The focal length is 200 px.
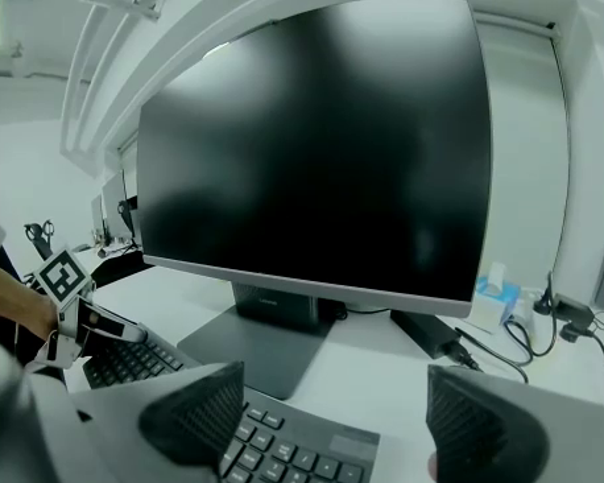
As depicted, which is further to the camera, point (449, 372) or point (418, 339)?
point (418, 339)

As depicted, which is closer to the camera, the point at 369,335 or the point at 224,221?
the point at 224,221

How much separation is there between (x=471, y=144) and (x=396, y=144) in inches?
2.46

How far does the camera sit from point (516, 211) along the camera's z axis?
1.101 feet

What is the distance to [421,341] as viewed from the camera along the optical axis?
0.250 m

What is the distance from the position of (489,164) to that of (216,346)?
15.62 inches

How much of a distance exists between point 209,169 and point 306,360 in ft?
0.924

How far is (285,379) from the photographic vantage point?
8.38 inches

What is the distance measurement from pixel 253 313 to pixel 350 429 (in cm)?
26.5

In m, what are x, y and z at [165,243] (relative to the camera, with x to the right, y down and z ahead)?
(-0.238, -0.002, 0.324)

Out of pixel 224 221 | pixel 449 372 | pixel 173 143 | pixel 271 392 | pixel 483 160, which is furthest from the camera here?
pixel 173 143

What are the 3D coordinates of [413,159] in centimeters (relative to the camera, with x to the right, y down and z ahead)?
(8.9, -7.0, 14.5)

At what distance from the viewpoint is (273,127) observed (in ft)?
0.651

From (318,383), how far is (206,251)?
0.231 metres

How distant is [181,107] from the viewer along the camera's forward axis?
0.263 metres

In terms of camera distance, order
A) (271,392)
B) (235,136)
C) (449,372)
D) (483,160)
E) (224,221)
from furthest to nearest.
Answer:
(224,221), (235,136), (271,392), (483,160), (449,372)

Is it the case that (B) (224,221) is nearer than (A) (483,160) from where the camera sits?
No

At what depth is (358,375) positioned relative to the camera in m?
0.218

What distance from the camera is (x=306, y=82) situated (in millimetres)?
176

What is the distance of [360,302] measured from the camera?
0.180 m

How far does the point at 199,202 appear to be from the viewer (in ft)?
0.868

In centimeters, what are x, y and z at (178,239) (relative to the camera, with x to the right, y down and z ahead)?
(-19.6, -0.7, 30.2)
